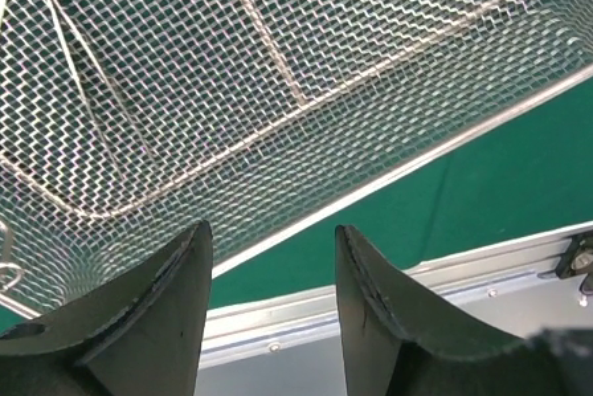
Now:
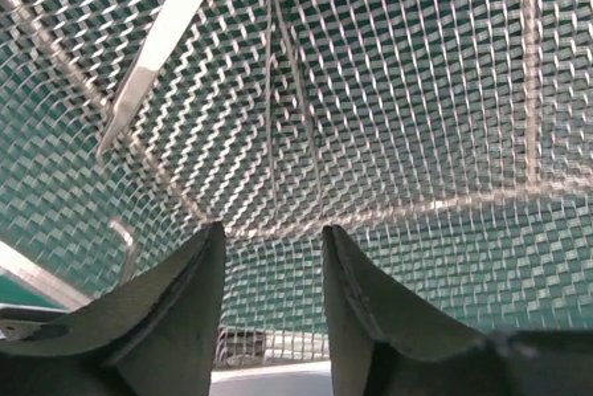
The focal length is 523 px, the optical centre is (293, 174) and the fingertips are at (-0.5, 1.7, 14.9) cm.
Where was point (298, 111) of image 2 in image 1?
[105, 85]
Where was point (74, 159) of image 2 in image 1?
out of view
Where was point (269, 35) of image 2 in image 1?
[60, 28]
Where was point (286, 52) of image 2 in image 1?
[78, 38]
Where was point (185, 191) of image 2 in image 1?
[45, 183]
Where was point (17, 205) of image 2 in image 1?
out of view
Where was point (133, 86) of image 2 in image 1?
out of view
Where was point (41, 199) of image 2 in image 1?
out of view
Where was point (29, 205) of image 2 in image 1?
out of view
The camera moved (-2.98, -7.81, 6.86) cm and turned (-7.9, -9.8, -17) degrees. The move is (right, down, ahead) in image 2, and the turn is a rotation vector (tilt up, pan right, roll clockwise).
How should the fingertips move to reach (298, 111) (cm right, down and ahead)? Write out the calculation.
Match in image 1: (105, 85)
Lens distortion: small
Corrected for the turn = (105, 85) rotated by (7.9, 9.8, 17) degrees = (239, -24)
Parallax in y = -24 - 111 = -135 px
Pixels from centre = -24 - 174 = -198 px
Depth = (focal length * move down - pixels from centre * move ahead) / parallax = (523 * (-7.81) - (-198) * 6.86) / (-135) = (-4084.63 - (-1358.28)) / (-135) = -2726.35 / (-135) = 20.2 cm
Right of the camera = (x - centre x) * depth / focal length = (298 - 293) * 20.2 / 523 = 0.2 cm
Down from the camera = (y - centre y) * depth / focal length = (111 - 174) * 20.2 / 523 = -2.4 cm
Offset = (right, down, depth) - fingertips = (0.2, -2.4, 20.2) - (-0.5, 1.7, 14.9) = (0.7, -4.1, 5.3) cm
Would closing now pinch that exact spot? no
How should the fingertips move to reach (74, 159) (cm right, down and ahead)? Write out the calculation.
Match in image 1: out of view, so can't triangulate
Depth ≈ 20.6 cm
Right of the camera = (x - centre x) * depth / focal length = (74 - 293) * 20.6 / 523 = -8.6 cm
Down from the camera = (y - centre y) * depth / focal length = (159 - 174) * 20.6 / 523 = -0.6 cm
Offset = (right, down, depth) - fingertips = (-8.6, -0.6, 20.6) - (-0.5, 1.7, 14.9) = (-8.1, -2.3, 5.7) cm
Would closing now pinch that exact spot? no
